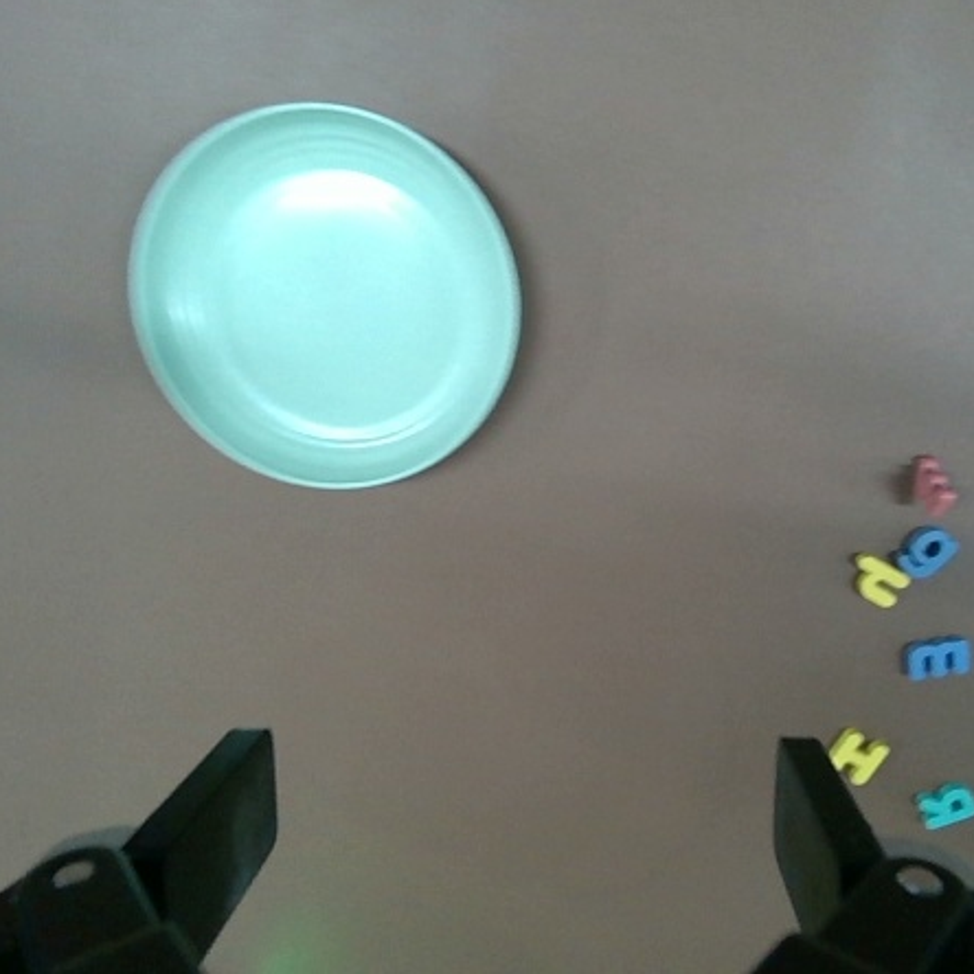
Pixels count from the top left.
[request] Are the gripper fingertips closer than 80 centimetres to the green plate at <325, 295>? Yes or no?
[reply] Yes.
